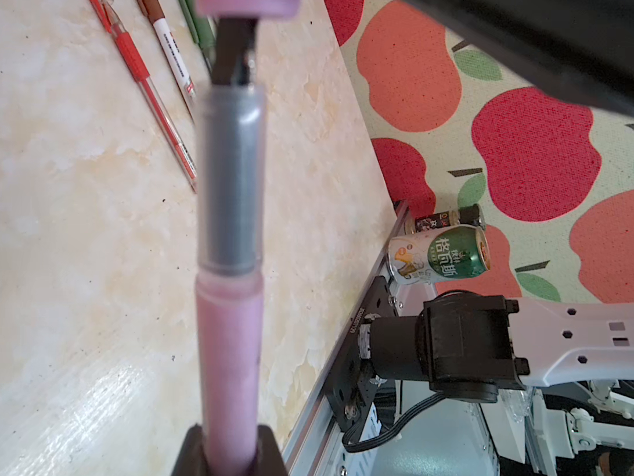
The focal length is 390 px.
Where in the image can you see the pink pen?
(230, 351)

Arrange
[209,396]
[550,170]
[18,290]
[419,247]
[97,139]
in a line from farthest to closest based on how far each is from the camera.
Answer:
[550,170], [419,247], [97,139], [18,290], [209,396]

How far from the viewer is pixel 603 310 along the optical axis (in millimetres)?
367

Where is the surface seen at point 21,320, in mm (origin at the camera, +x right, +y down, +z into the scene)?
(-141, 38, 162)

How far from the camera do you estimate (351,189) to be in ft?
1.744

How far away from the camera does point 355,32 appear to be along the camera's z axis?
627mm

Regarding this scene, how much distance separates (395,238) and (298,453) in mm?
334

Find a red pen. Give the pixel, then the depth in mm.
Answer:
(137, 61), 237 mm

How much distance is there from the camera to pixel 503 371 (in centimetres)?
38.1

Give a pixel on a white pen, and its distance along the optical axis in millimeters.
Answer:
[172, 55], 268 millimeters

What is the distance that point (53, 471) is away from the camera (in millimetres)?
167

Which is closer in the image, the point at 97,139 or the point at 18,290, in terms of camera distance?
the point at 18,290

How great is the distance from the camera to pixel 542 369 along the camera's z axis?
14.59 inches

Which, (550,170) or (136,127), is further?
(550,170)

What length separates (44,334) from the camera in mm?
171

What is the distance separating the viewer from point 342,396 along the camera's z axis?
403 millimetres

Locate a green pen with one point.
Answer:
(195, 20)

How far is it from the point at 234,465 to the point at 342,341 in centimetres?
36.8

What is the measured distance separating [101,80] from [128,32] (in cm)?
3.8

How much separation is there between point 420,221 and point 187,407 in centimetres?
52.1

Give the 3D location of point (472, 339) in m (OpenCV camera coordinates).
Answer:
(0.133, 0.084, 0.400)
